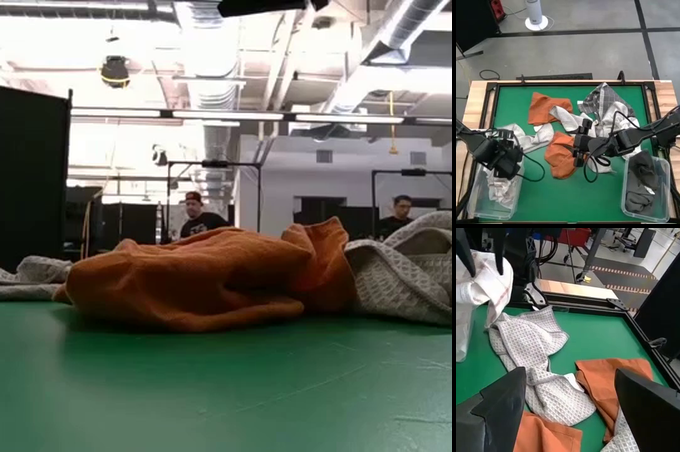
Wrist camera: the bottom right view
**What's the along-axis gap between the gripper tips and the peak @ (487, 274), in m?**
0.209 m or so.

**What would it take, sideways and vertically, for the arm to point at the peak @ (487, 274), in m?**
Correction is 0.108 m left and 0.043 m up.

